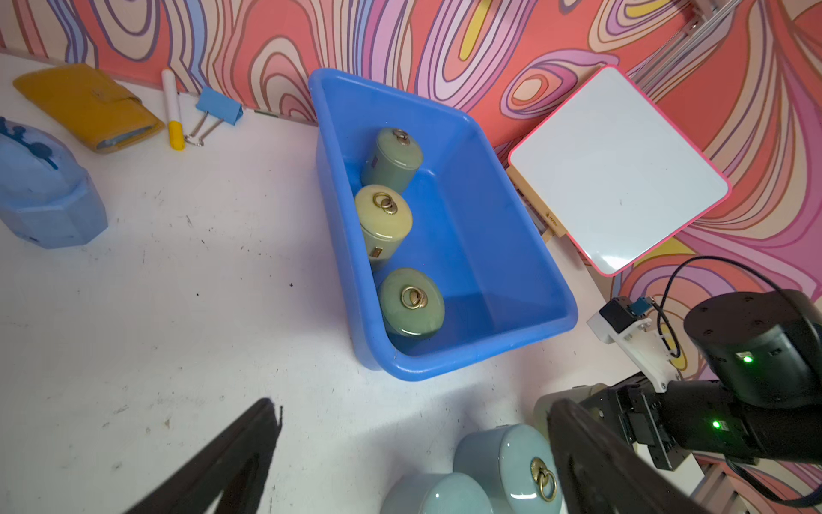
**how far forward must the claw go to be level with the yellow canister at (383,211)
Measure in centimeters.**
26.8cm

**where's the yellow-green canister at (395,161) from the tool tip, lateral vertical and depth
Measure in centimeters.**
left by 2.6cm, up by 0.7cm and forward by 37.6cm

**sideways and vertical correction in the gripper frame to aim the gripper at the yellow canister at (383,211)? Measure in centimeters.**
left by 3.5cm and down by 2.7cm

